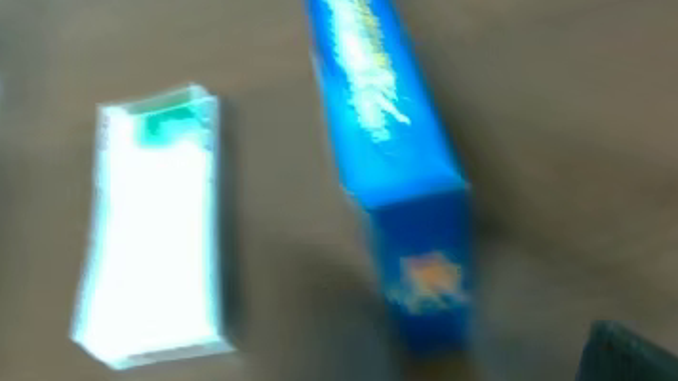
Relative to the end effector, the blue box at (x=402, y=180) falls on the right.
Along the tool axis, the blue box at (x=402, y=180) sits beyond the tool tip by 6 centimetres.
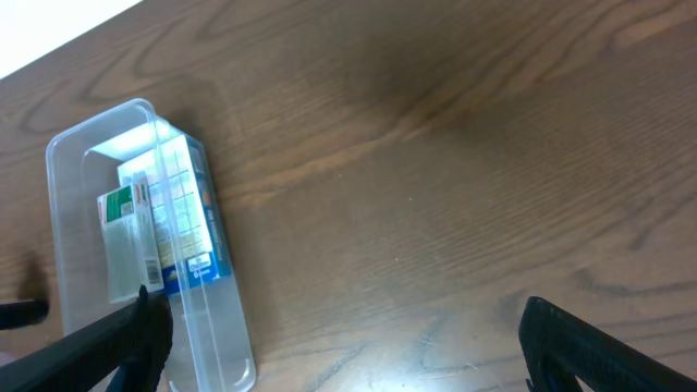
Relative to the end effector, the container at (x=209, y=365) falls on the left.
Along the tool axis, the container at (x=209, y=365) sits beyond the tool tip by 17 centimetres.
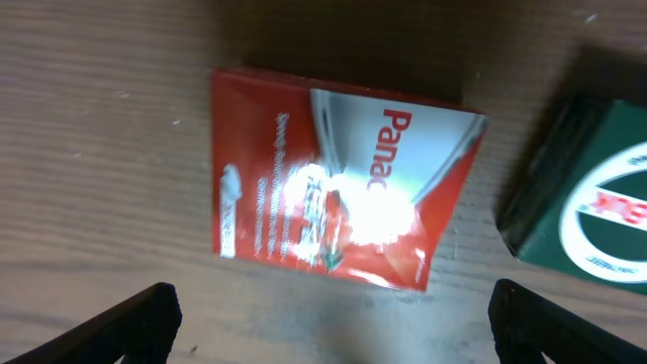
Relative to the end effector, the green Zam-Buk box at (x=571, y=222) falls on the right.
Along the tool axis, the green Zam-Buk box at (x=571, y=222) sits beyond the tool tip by 3 centimetres.
